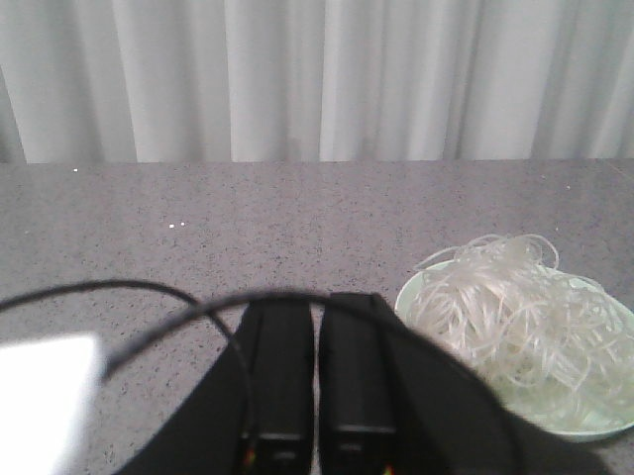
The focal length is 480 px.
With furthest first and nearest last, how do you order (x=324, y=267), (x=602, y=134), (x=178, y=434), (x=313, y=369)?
(x=602, y=134) > (x=324, y=267) > (x=313, y=369) > (x=178, y=434)

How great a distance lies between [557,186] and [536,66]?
0.160 metres

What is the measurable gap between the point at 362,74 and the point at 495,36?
180 mm

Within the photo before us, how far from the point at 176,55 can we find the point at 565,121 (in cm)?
55.0

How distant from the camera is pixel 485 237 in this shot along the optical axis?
503 millimetres

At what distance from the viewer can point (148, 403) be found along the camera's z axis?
0.325m

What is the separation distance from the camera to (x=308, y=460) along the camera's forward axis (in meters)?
0.071

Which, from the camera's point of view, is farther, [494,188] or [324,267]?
[494,188]

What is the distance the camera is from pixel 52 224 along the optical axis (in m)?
0.536

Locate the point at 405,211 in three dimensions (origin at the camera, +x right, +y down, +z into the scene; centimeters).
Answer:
(10.2, -0.5, 56.2)

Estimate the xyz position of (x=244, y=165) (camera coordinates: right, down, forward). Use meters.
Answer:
(-0.104, -0.070, 0.682)

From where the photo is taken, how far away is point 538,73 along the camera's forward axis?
64.5cm

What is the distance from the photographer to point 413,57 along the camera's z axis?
0.648 meters

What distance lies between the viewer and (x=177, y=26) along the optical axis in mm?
630

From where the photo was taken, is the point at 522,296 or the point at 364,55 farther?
the point at 364,55

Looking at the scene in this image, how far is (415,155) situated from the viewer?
702 millimetres

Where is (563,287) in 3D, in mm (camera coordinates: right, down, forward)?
(161, 47, 322)

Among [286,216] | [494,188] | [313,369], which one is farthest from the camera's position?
[494,188]

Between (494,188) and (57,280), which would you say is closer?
(57,280)

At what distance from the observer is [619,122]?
0.690m

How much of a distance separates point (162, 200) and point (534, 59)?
50.6cm

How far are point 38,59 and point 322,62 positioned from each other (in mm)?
367

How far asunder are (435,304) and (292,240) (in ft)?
0.709
